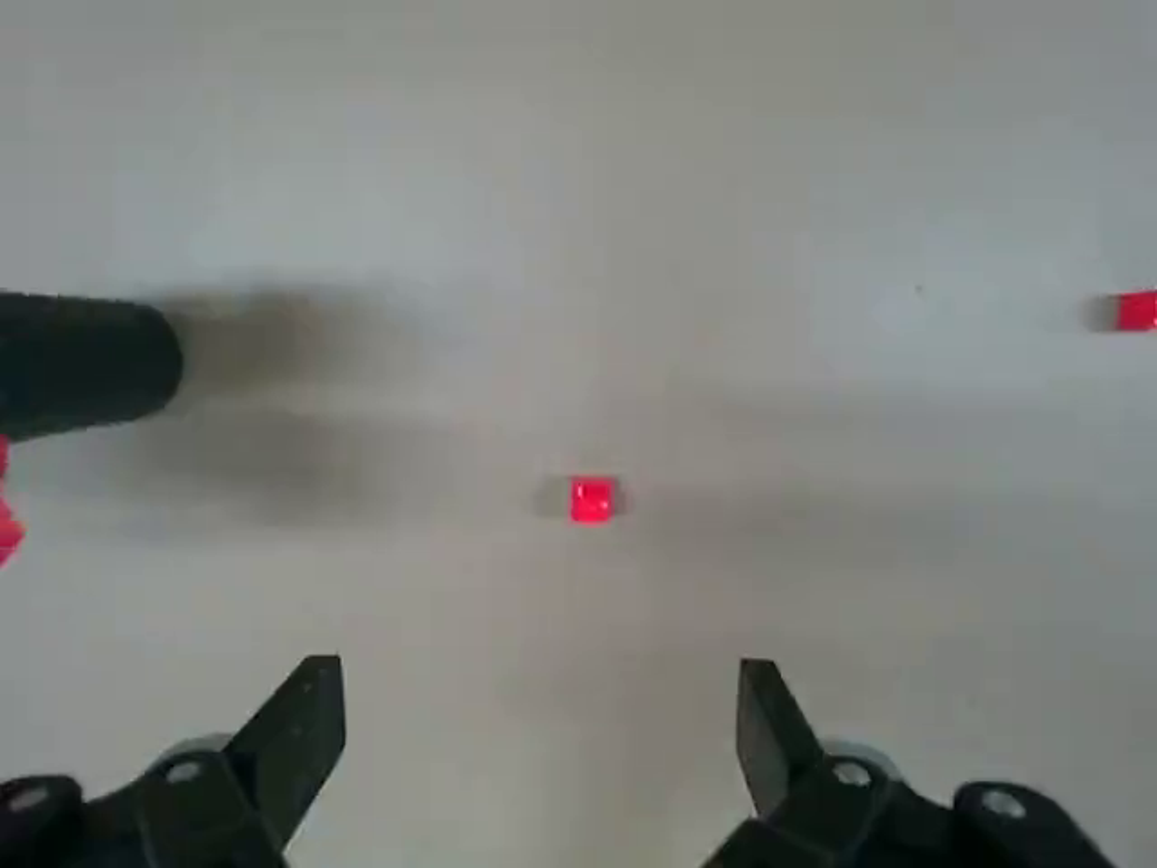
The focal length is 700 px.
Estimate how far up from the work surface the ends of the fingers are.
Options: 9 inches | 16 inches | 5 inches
16 inches
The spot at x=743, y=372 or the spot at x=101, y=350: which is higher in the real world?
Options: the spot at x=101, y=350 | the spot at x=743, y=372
the spot at x=101, y=350
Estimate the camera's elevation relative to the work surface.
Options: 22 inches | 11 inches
22 inches
